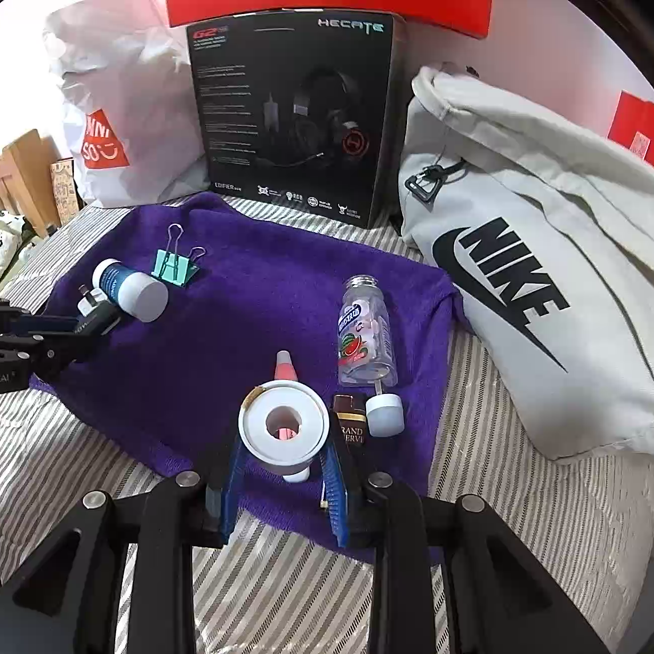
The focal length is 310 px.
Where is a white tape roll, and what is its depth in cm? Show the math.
Position in the image: (281, 403)
Edge pixels: (257, 458), (310, 388)
Apparent size = √((310 − 257)² + (458 − 388)²) = 88 px
True size ≈ 3.0 cm
Distance from the camera = focal length × true size ÷ apparent size = 310 × 3.0 ÷ 88 = 10.6 cm
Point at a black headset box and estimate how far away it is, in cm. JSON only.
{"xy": [298, 100], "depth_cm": 22.6}
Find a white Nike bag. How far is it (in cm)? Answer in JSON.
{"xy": [530, 250], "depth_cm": 14.8}
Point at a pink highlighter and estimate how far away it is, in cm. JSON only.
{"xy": [284, 371], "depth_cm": 20.2}
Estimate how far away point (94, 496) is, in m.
0.064
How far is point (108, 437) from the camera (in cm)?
18.8
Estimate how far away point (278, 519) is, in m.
0.134
